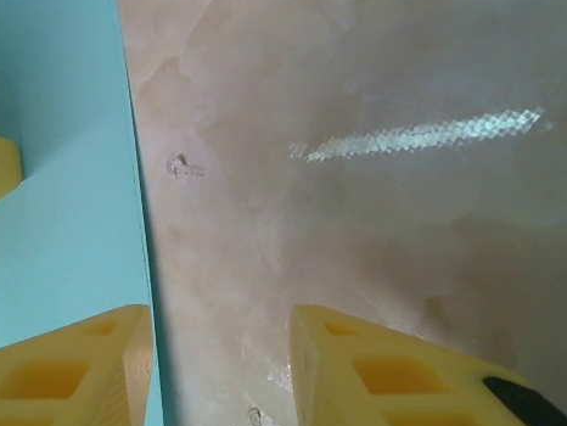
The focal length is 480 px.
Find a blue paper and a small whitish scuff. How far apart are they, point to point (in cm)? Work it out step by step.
Blue paper: pixel (22, 32), depth: about 18.4 cm
Small whitish scuff: pixel (447, 134), depth: about 9.4 cm
Difference across the image: about 12.8 cm
Depth difference = 18.4 - 9.4 = 9.0 cm
Distance = sqrt(difference across the image^2 + depth difference^2) = sqrt(12.8^2 + 9.0^2) = 15.6 cm
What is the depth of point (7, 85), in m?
0.194
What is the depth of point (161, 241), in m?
0.146
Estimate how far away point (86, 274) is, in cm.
17.0
